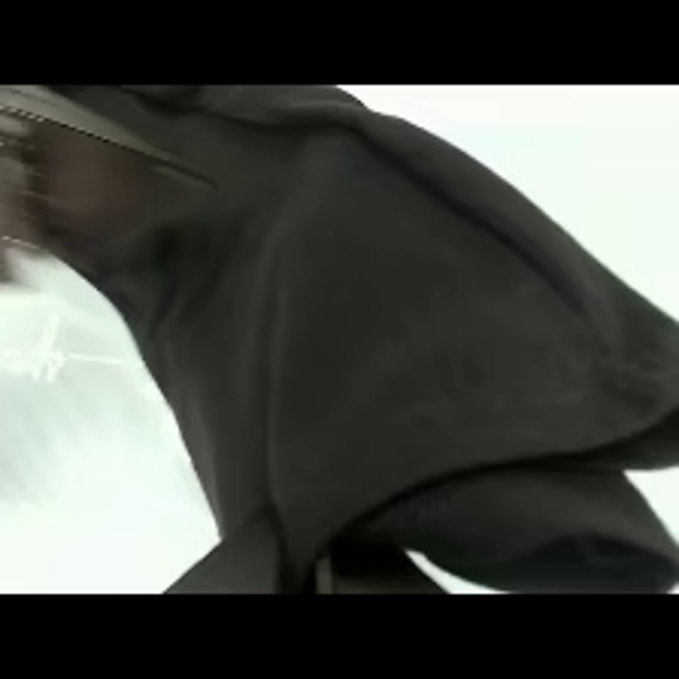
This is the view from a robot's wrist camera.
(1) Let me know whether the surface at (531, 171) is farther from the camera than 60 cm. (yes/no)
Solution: no
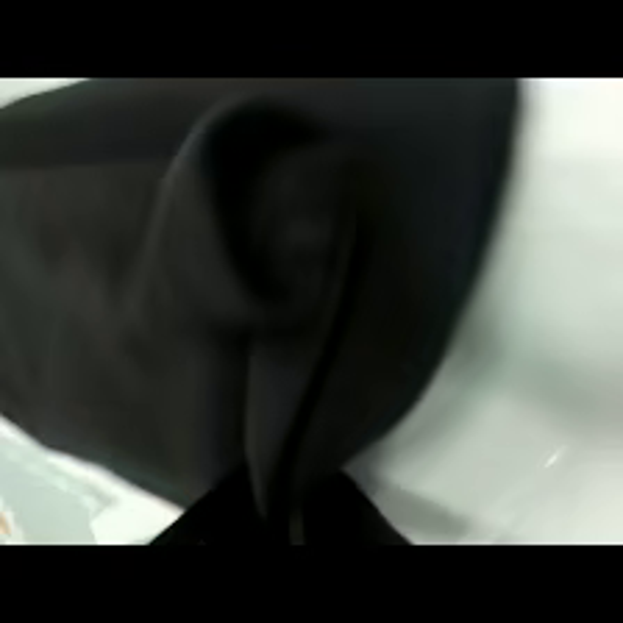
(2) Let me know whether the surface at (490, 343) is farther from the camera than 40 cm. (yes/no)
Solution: no
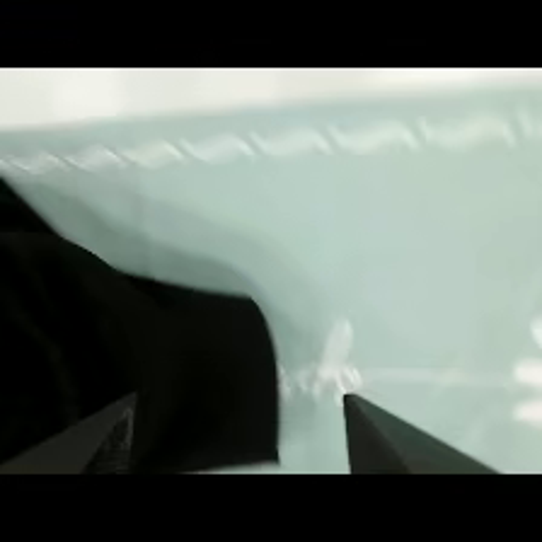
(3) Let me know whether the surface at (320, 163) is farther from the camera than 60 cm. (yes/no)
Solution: no
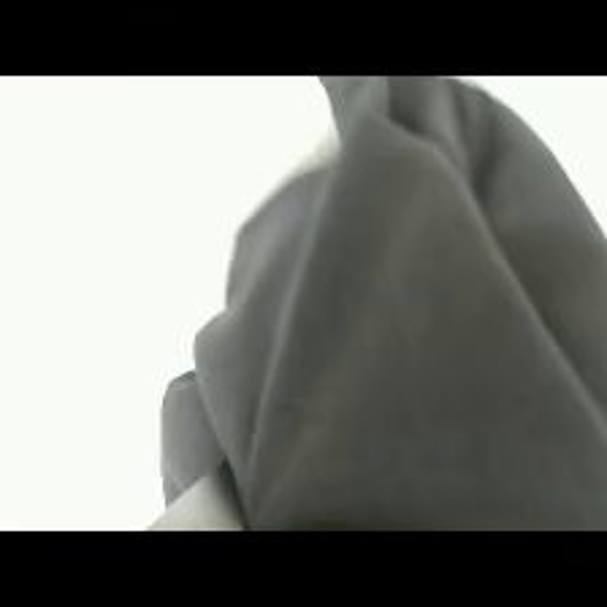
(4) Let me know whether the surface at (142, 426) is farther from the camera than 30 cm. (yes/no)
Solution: yes
